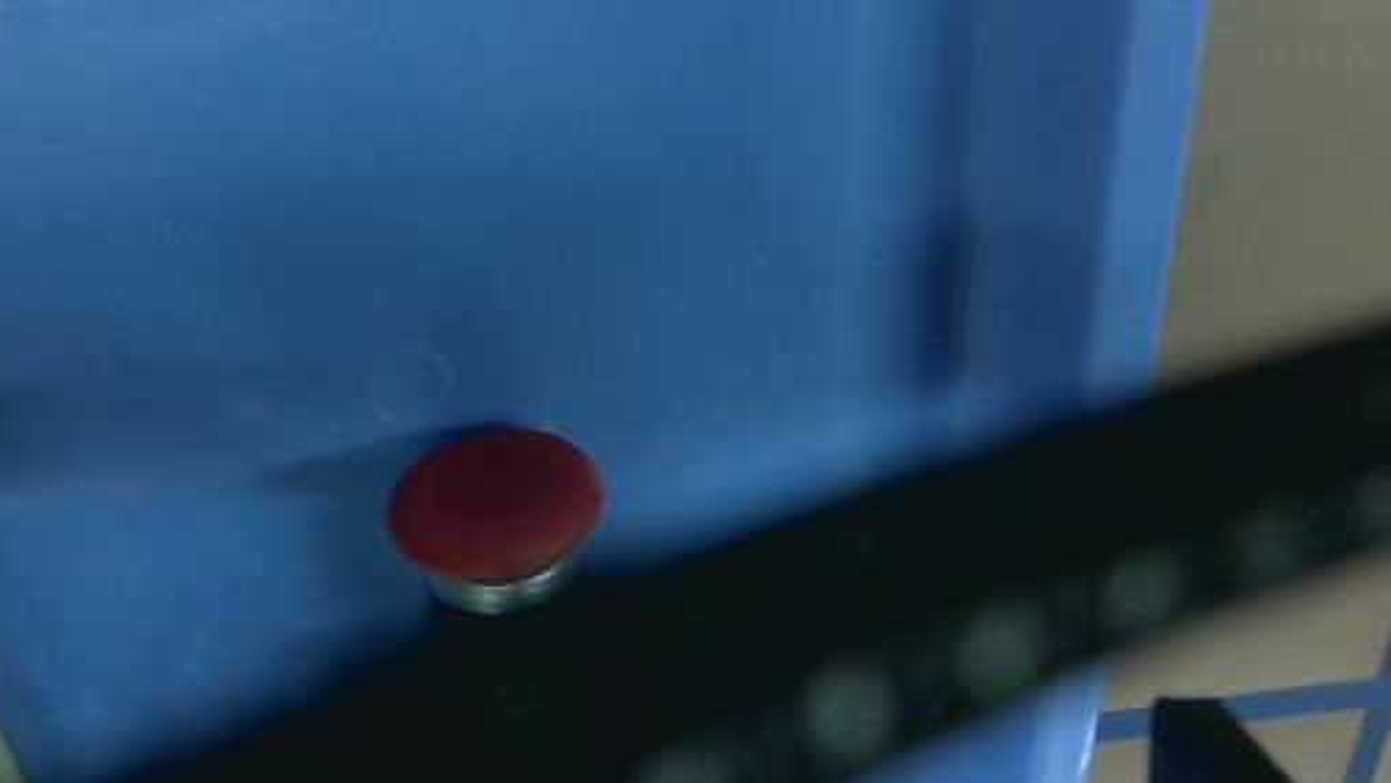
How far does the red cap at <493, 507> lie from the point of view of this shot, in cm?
~21.7 cm
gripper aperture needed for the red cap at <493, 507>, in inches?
~1.4 in
